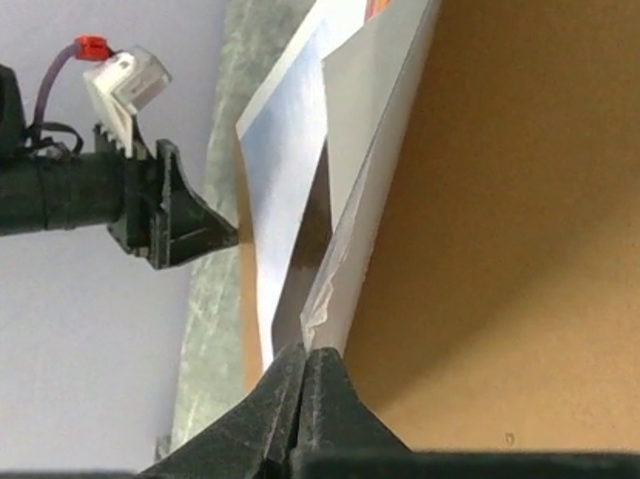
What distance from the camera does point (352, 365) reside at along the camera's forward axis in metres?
0.41

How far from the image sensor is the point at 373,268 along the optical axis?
39.6 centimetres

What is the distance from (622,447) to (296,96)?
34.3cm

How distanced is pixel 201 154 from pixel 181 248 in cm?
18.2

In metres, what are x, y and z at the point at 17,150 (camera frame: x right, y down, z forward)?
(-0.210, -0.062, 0.474)

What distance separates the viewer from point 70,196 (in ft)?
1.60

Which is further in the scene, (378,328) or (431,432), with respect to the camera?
(378,328)

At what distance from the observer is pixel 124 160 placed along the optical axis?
19.73 inches

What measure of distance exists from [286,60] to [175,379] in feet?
1.26

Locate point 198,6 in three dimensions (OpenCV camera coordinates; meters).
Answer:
(-0.118, -0.226, 0.668)

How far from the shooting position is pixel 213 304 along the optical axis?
63.9cm

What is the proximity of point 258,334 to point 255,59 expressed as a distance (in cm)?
23.9

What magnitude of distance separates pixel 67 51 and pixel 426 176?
0.30m

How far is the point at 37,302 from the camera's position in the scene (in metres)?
0.65

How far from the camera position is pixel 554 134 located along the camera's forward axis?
0.934 ft

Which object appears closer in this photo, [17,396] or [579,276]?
[579,276]

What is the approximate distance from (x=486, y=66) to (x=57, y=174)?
31.3 centimetres

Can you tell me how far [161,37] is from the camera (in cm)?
65.8

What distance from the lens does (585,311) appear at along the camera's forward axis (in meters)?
0.26

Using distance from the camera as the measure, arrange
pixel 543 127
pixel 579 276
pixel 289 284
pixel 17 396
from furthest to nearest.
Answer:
pixel 17 396
pixel 289 284
pixel 543 127
pixel 579 276

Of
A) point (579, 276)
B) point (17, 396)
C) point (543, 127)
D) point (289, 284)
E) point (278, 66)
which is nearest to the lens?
point (579, 276)

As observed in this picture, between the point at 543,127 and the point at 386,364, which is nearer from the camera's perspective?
the point at 543,127

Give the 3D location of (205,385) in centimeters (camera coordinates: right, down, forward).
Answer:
(-10.9, 14.1, 64.0)
